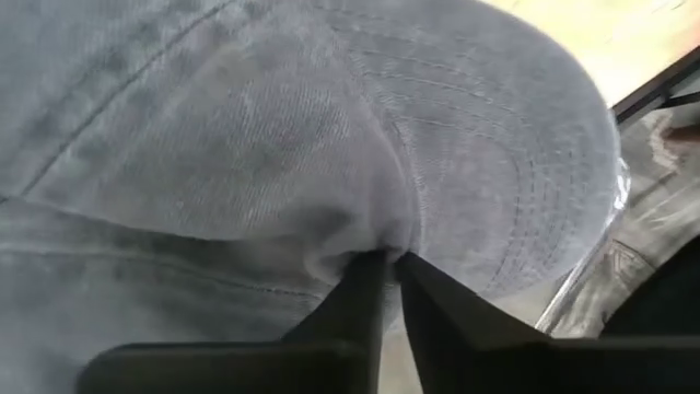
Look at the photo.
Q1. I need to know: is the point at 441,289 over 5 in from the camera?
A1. No.

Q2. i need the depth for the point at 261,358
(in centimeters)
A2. 3.5 cm.

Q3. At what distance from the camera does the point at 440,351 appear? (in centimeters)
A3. 6.9 cm.

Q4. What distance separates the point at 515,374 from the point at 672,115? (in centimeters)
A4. 28.1 cm.

